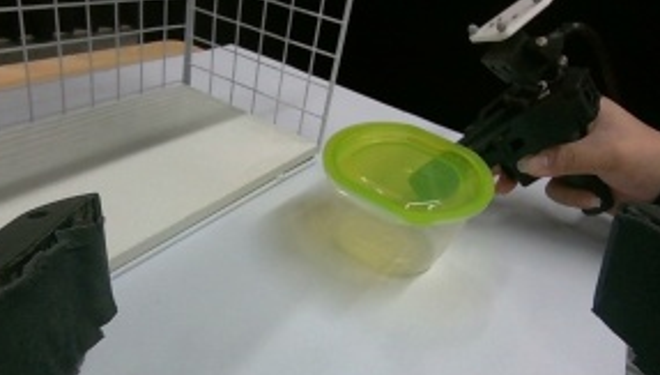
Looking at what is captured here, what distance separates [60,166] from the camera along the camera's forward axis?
30.8cm

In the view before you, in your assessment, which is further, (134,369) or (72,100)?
(72,100)

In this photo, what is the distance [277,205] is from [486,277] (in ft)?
0.490

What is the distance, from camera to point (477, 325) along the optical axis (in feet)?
0.955

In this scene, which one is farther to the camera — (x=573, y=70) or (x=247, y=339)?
(x=573, y=70)

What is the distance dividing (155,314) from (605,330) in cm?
26.8

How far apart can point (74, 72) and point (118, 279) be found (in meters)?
0.293

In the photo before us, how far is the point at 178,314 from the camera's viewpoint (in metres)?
0.248

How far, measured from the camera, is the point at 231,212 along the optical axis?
1.089ft

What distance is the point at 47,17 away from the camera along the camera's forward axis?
2.020 meters

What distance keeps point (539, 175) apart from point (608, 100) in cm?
7.2

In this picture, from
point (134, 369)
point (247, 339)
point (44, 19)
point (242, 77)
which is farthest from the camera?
point (44, 19)

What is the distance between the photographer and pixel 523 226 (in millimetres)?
404

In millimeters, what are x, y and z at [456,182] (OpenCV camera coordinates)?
(82, -3, 330)

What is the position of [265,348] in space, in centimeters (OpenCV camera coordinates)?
(-3.2, 7.9, 24.2)

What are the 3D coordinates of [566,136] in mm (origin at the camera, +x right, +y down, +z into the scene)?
(155, -33, 335)

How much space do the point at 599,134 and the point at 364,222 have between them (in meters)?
0.171

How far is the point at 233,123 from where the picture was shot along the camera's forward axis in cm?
41.5

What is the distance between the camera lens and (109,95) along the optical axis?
1.419ft

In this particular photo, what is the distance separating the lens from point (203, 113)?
1.378 feet

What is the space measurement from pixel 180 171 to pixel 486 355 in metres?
0.222

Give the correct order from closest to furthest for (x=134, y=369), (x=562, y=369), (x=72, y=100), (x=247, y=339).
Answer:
1. (x=134, y=369)
2. (x=247, y=339)
3. (x=562, y=369)
4. (x=72, y=100)

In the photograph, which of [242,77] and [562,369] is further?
[242,77]
